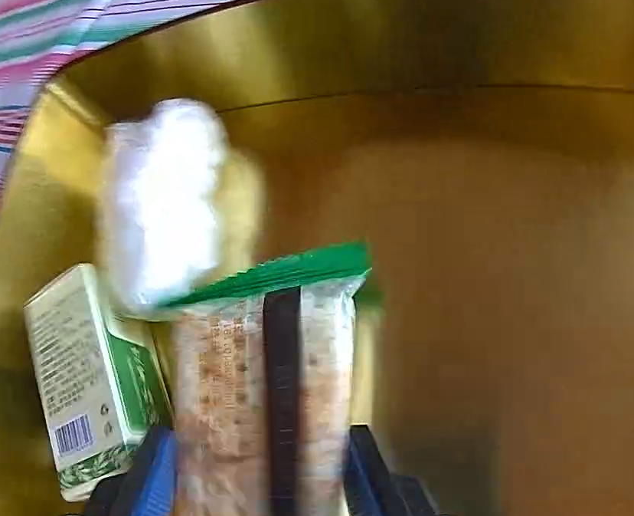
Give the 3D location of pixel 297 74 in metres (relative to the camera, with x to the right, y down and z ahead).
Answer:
(-0.006, -0.066, 0.161)

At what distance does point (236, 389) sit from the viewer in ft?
0.36

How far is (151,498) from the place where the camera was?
0.08 meters

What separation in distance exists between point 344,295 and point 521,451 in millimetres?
68

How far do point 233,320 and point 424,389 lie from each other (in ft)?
0.19

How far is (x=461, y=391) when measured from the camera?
5.02 inches

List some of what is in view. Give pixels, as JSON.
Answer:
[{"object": "green-edged clear snack pkt", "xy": [261, 428]}]

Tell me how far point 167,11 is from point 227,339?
201mm

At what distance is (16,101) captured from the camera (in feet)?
0.79

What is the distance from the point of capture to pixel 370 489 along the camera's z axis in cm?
8.8

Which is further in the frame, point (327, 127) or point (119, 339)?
point (327, 127)

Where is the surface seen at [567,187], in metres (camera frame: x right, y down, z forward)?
(0.082, -0.025, 0.138)

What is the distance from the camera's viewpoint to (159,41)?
0.14 metres

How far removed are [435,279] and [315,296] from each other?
4.3 cm

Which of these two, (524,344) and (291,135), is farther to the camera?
(291,135)

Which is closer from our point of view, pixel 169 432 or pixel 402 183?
pixel 169 432

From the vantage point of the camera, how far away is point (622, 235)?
128mm

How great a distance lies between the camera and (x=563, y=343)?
0.12 meters
